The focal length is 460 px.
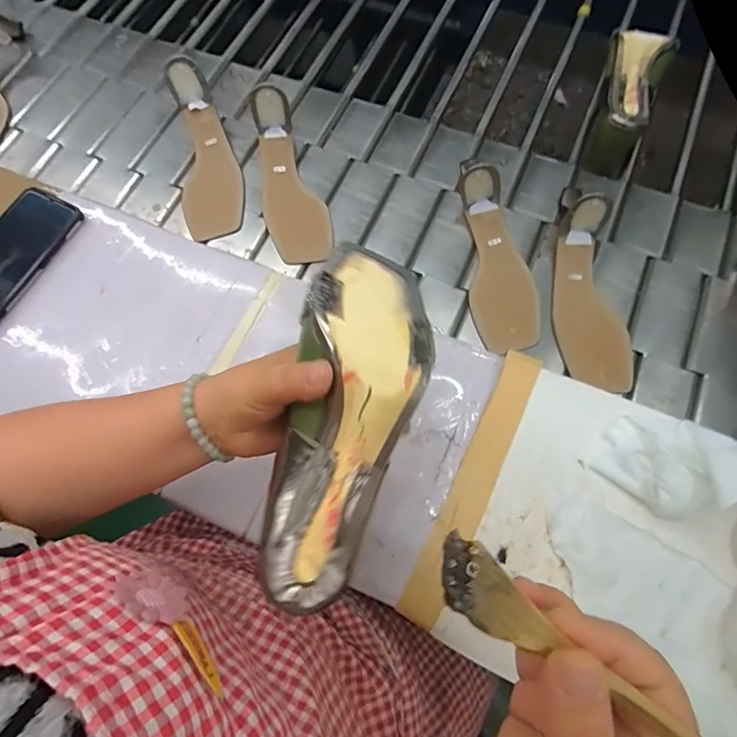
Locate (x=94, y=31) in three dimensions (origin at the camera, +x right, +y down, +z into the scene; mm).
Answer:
(-408, -502, 686)

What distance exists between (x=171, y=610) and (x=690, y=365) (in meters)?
0.54

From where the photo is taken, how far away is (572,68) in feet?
2.74

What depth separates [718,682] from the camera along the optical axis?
0.35 metres

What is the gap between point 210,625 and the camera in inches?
10.20

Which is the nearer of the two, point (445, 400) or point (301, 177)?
point (445, 400)

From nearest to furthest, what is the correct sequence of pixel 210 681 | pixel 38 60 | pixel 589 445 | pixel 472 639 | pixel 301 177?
pixel 210 681
pixel 472 639
pixel 589 445
pixel 301 177
pixel 38 60

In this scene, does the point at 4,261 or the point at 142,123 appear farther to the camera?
the point at 142,123

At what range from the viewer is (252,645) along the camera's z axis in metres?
0.29

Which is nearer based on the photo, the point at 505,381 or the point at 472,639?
the point at 472,639

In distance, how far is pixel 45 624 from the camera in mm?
197

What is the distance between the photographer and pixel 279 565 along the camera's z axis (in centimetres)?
25.2

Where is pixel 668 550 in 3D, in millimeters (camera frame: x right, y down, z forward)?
(248, 151, 380)

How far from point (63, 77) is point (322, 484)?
742mm

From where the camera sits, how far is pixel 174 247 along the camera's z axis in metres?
0.51

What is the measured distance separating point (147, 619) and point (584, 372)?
0.45 m

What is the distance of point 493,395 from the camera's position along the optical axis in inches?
16.88

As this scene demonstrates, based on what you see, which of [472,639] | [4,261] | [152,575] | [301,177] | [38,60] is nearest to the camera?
[152,575]

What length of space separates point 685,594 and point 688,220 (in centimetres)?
43.1

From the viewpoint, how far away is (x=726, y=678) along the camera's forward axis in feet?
1.15

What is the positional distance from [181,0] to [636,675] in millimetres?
960

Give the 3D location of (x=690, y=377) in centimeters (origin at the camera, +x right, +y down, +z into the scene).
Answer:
(34.0, 0.9, 48.5)

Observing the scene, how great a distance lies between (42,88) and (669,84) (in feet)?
3.16
